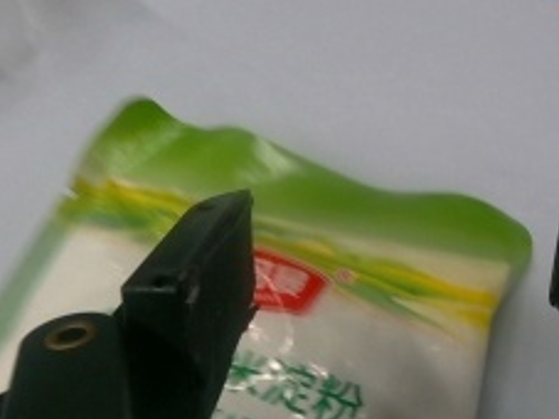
Tell me the distance from the viewpoint to the point at (535,287).
Answer:
171mm.
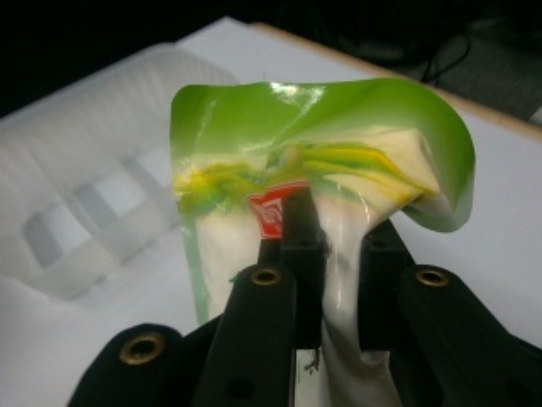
Tell me the distance from the viewpoint to the point at (309,355).
Answer:
87mm.
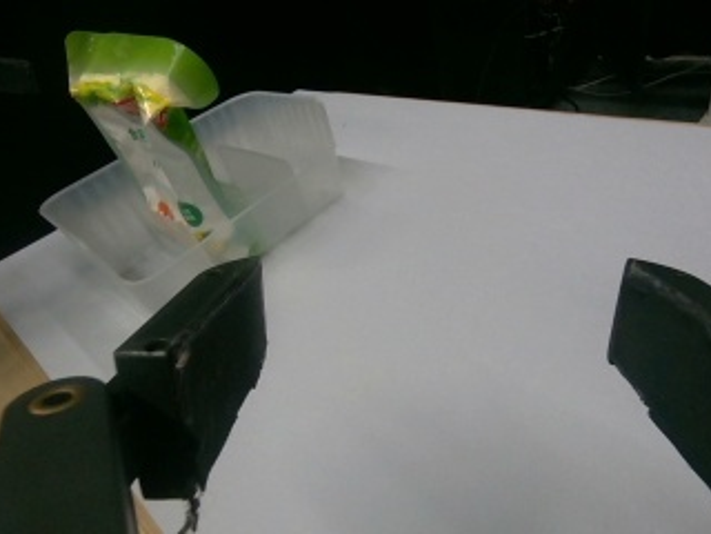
Tell me the distance from the viewpoint to the point at (363,256).
Answer:
402mm.
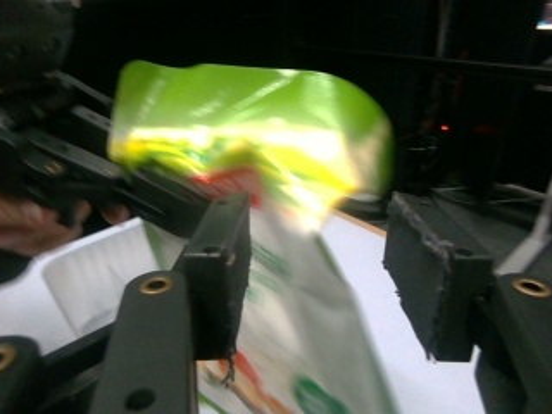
Tell me the distance from the viewpoint to the point at (301,52).
Answer:
1508mm.
